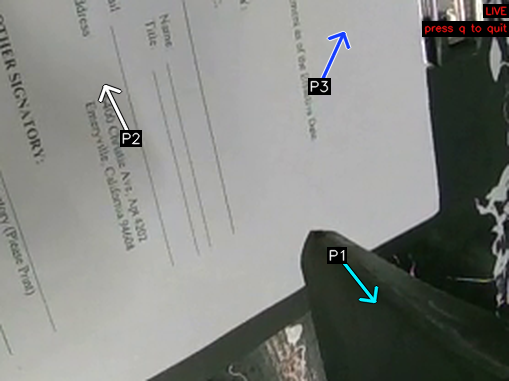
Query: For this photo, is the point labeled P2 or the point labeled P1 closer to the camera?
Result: the point labeled P1
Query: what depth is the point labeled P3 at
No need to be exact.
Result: 23 centimetres
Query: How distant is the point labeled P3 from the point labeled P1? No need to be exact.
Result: 13 centimetres
